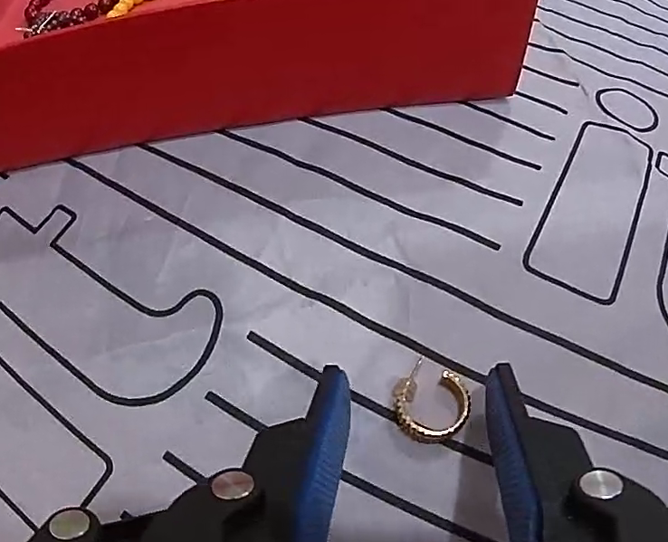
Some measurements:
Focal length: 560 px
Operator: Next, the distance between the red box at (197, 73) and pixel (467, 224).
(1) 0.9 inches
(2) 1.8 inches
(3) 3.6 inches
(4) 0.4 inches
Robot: (3)
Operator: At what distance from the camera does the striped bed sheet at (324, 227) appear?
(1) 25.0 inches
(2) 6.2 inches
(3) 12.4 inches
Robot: (2)
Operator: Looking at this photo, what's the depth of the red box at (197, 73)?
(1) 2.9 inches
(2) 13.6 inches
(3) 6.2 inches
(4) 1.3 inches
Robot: (3)
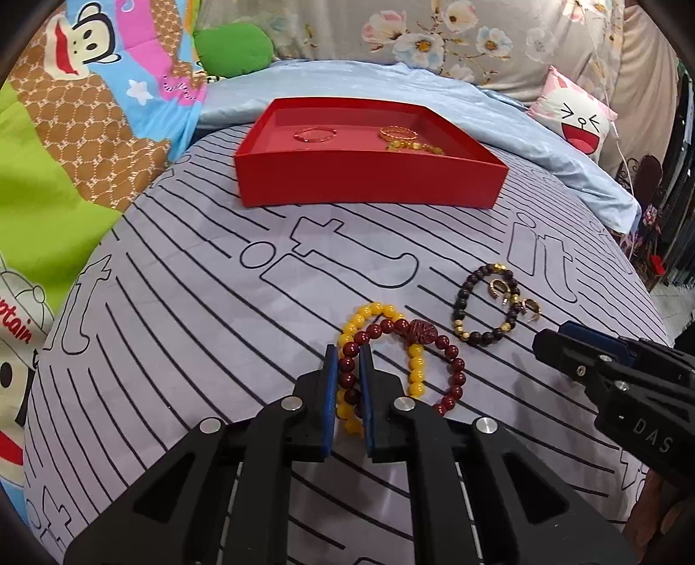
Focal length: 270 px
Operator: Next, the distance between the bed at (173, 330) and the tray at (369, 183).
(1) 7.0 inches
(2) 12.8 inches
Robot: (1)
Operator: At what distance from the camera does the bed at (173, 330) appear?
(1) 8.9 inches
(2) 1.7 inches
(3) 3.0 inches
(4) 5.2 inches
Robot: (4)
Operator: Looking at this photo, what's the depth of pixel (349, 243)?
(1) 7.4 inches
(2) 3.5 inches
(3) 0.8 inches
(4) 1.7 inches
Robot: (1)
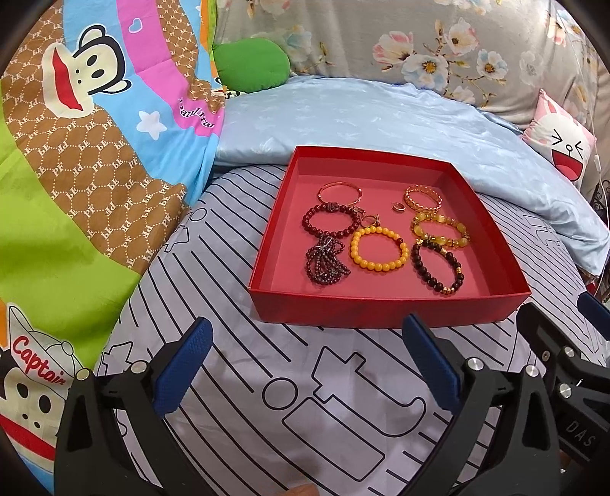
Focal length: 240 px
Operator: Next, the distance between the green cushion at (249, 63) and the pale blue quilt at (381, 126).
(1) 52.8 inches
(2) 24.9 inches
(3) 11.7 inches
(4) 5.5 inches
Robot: (2)
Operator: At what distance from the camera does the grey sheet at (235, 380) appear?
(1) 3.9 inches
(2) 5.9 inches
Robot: (2)
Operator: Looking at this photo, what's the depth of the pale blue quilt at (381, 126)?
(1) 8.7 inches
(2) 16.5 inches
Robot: (2)
